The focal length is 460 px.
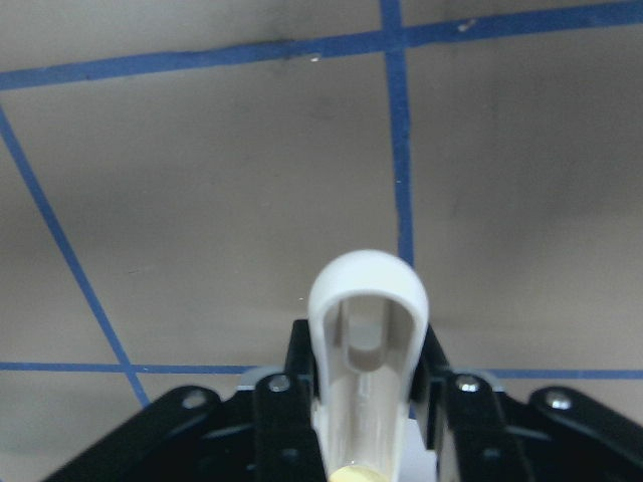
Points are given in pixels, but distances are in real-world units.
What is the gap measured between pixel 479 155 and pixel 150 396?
31.9 centimetres

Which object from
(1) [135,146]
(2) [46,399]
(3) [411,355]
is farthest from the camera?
(2) [46,399]

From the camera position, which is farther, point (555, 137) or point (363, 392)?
point (555, 137)

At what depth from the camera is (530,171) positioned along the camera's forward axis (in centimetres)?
24.6

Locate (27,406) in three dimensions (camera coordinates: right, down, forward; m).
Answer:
(-0.269, 0.150, 0.417)

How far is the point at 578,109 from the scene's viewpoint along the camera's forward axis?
0.228 meters

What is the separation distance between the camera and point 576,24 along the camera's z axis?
0.692ft

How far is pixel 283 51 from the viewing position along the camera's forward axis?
0.238 metres

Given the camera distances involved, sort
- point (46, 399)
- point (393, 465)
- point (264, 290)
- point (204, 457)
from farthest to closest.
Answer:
1. point (46, 399)
2. point (264, 290)
3. point (393, 465)
4. point (204, 457)

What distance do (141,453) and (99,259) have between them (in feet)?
0.892

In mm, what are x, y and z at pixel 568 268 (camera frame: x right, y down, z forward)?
(140, 17, 269)

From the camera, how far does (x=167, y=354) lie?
14.11 inches

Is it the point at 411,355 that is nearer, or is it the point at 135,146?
the point at 411,355

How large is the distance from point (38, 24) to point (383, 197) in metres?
0.212

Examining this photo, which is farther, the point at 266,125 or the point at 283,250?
the point at 283,250

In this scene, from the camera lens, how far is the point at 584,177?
0.798 feet

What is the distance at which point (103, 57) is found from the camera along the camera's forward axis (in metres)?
0.255

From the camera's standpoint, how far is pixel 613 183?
0.242 metres

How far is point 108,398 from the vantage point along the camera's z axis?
39.4 cm

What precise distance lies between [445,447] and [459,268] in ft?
0.637

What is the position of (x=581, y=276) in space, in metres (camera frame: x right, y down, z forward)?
(0.148, 0.022, 0.270)

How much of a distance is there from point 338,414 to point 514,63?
0.591 ft

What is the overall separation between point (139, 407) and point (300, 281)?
0.203 m
